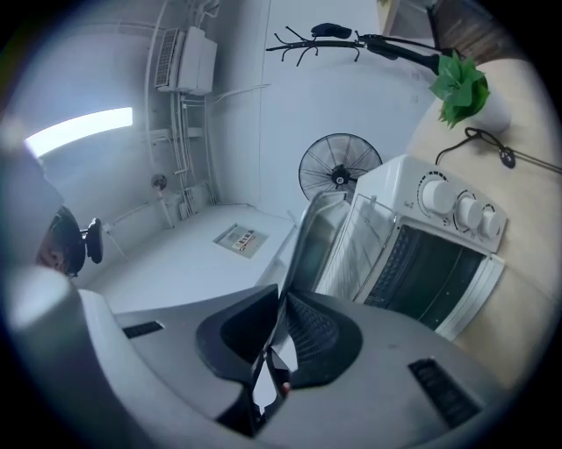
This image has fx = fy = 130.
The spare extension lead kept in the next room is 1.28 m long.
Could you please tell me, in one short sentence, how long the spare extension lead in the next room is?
The spare extension lead is 1.28 m long.
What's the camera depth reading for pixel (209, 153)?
About 6.4 ft from the camera.
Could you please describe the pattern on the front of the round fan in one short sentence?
The front of the fan is a round grille of thin dark wires spreading out from the centre.
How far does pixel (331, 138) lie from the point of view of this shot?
About 3.1 ft.
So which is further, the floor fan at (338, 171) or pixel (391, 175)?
I think the floor fan at (338, 171).
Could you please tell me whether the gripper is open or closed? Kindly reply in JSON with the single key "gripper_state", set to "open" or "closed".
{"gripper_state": "closed"}
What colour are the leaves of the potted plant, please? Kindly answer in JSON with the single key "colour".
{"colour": "green"}
